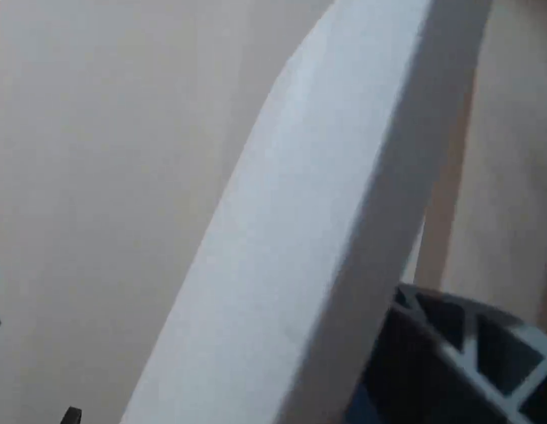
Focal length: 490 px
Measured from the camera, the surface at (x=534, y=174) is 148 cm away.
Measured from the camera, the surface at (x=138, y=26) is 133 cm away.
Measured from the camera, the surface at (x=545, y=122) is 147 cm away.
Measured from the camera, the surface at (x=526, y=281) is 150 cm away.
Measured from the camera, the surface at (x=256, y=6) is 118 cm away.
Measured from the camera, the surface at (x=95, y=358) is 141 cm away.
